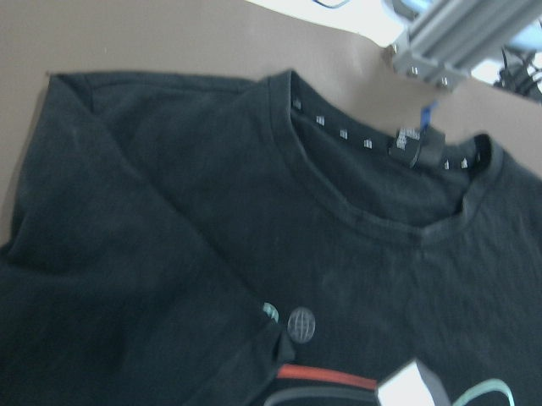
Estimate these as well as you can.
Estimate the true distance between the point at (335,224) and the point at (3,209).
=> 19 centimetres.
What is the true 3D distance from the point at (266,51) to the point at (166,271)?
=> 18 centimetres.
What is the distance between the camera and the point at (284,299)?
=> 24 centimetres.
